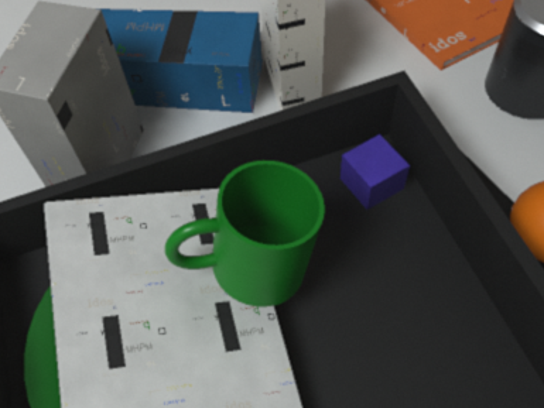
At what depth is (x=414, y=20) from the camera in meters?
0.653

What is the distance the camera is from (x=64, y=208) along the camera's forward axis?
0.463m

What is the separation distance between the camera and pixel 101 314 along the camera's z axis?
433 millimetres

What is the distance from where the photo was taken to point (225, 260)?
43.4cm

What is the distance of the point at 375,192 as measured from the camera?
0.535 metres

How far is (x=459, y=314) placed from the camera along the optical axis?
508 mm

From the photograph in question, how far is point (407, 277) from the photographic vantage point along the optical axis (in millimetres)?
524

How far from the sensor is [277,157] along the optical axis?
559mm
